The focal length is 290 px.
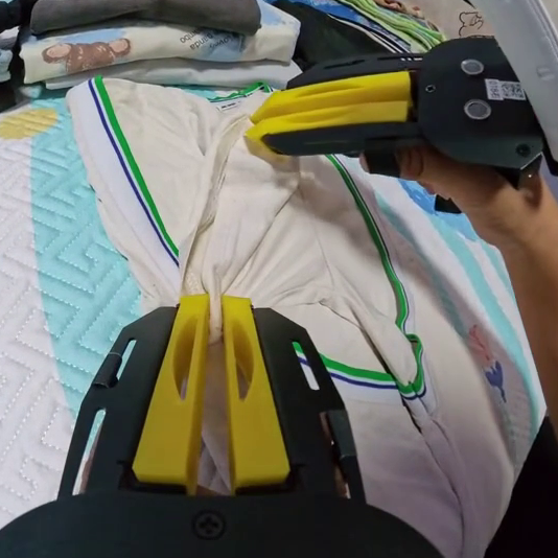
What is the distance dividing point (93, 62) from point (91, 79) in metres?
0.065

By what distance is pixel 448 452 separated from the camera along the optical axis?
0.795 feet

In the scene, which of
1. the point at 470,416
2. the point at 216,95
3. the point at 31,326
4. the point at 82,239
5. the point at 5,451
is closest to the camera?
the point at 5,451

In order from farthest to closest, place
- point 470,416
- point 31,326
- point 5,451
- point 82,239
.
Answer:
1. point 470,416
2. point 82,239
3. point 31,326
4. point 5,451

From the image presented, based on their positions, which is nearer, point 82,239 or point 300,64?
point 82,239

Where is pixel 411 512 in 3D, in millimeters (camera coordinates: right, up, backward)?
(129, -199, -199)

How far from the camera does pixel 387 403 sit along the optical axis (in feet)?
0.824

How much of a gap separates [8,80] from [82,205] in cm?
24.2

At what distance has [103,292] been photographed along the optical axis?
20.4 centimetres

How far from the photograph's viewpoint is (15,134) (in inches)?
9.06

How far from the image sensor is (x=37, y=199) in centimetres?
21.1

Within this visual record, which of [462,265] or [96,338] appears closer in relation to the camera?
[96,338]

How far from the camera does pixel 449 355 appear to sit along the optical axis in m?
0.325

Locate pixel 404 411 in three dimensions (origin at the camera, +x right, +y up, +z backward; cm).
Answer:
(12.5, -12.2, -25.5)

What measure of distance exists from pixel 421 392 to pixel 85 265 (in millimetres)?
328

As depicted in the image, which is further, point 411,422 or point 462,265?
point 462,265

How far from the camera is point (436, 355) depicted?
0.311m

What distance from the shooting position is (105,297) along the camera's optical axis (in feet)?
0.665

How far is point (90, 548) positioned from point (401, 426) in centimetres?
27.5

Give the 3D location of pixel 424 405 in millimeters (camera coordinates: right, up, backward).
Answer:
(148, -119, -258)

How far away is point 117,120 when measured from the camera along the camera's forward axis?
0.840 ft

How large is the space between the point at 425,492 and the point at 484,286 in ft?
1.293

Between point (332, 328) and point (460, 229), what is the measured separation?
45.2cm
